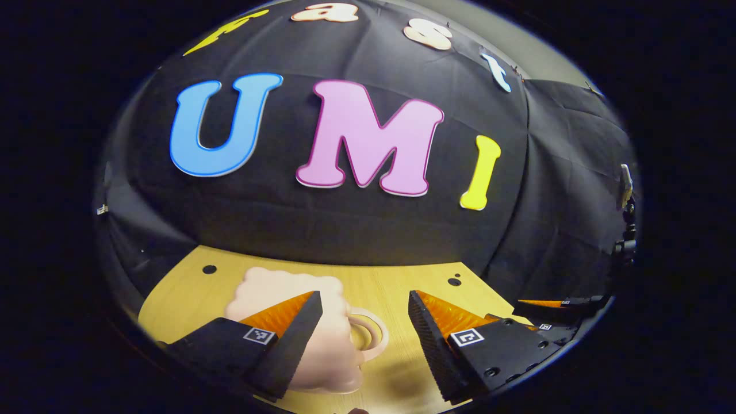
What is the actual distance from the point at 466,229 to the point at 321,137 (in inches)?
20.95

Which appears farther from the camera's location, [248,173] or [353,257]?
[353,257]

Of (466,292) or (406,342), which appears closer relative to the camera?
(406,342)

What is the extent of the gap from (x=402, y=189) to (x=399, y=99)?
241 millimetres

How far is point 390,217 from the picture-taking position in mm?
481

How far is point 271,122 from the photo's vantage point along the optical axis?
0.297 meters

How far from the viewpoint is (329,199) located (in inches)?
16.43

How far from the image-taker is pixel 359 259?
1.724ft

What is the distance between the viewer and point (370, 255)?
52.8 centimetres

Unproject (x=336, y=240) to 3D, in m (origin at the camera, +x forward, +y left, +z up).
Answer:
(0.479, 0.094, -0.087)

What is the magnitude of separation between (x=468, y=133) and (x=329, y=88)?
367 mm

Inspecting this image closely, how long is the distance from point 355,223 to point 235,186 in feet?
1.032

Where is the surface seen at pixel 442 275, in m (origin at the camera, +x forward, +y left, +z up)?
(0.608, -0.257, -0.266)

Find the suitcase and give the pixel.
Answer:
(328, 345)

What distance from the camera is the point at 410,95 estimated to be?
0.336m

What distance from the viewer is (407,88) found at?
0.327 metres

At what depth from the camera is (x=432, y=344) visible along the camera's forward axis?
0.230 ft
